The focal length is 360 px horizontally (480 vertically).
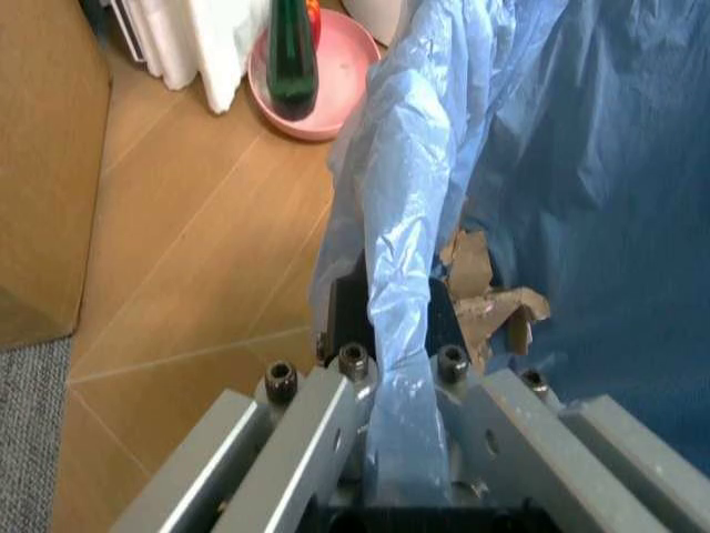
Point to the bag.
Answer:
[399, 268]

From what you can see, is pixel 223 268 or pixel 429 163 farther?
pixel 223 268

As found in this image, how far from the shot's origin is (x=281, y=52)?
0.503m

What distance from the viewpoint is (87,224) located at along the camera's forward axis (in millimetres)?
473

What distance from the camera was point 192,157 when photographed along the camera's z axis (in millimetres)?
543

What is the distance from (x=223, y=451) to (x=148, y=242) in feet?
1.608

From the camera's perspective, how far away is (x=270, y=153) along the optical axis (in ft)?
1.823

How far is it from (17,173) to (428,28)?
1.426 feet

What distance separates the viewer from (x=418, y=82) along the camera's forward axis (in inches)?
4.70

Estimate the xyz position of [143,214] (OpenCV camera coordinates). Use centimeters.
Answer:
(-29.4, -5.6, 50.4)

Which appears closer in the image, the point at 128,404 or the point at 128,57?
the point at 128,404

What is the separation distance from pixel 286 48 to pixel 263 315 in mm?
278

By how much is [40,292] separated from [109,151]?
0.216 meters

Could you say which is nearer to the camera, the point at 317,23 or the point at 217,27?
the point at 217,27

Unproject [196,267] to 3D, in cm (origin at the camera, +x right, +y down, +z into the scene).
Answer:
(-20.9, -0.1, 48.3)

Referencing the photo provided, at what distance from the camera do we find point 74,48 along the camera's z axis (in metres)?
0.474

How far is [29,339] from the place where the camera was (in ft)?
1.371

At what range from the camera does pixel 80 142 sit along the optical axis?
471 mm
